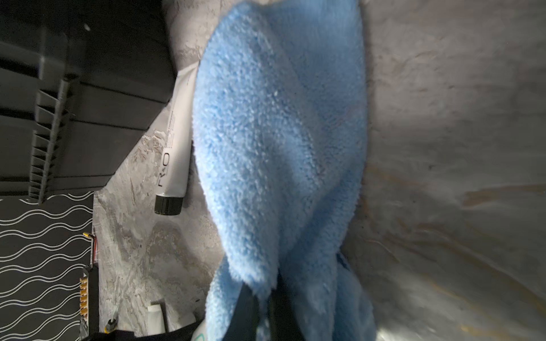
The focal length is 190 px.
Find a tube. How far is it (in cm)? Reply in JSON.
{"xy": [171, 185], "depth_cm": 20.2}
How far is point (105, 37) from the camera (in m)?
0.178
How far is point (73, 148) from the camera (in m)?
0.280
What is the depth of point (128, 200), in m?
0.350
